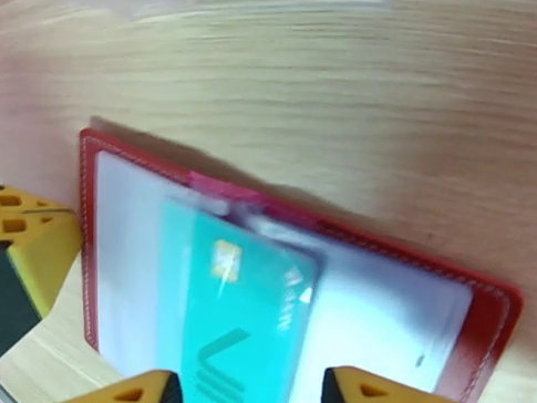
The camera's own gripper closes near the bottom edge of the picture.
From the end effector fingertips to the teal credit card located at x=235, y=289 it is two inches.
